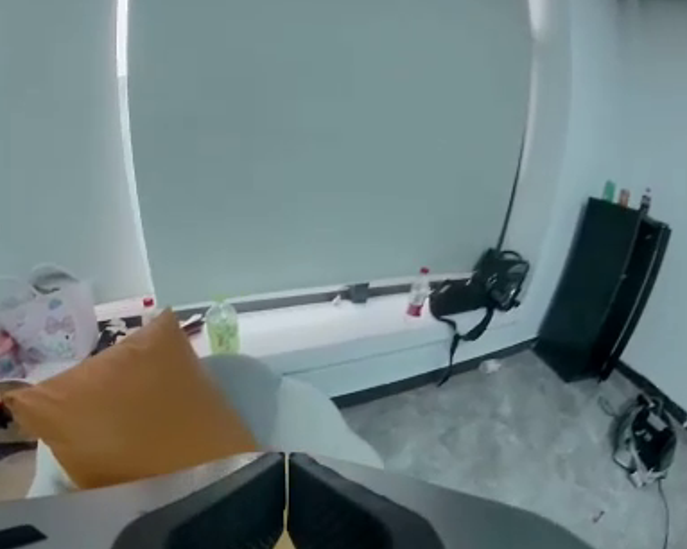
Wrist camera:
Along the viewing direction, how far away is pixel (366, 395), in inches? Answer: 43.7 inches
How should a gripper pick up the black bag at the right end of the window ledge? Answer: Grasp it firmly, keeping the hanging strap clear.
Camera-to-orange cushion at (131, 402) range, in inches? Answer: 13.3 inches
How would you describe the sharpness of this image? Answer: The image is rather soft, with fine details appearing smeared.
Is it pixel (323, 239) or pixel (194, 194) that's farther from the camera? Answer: Pixel (323, 239)
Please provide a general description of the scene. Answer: The photo shows an indoor space with a large covered window above a white ledge that holds bottles and bags. A cushion rests on a pale seat in the foreground, and a dark cabinet with small items on top stands against the wall to the right. A coil of cable and a dark device lie on the grey floor.
